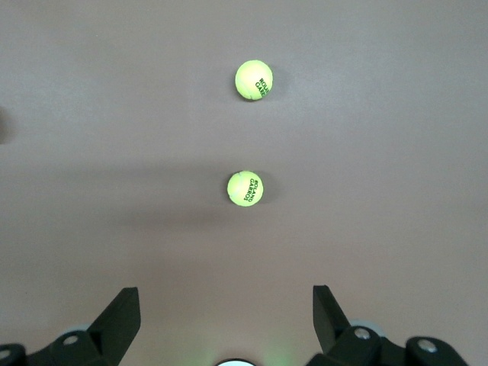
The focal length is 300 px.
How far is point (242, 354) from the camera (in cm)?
69.1
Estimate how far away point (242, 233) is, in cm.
63.0
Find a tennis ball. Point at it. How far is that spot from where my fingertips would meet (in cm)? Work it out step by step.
Where the fingertips would meet: at (226, 291), depth ≈ 16.4 cm
Tennis ball: at (253, 75), depth ≈ 51.2 cm
Forward = object depth - fingertip depth = 51.2 - 16.4 = 34.8 cm
Right of the fingertips ≈ 2.4 cm
Down from the fingertips ≈ -24.8 cm
Distance = sqrt(forward^2 + right^2 + down^2) = sqrt(34.8^2 + 2.4^2 + (-24.8)^2) = 42.8 cm
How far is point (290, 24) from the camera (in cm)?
54.4
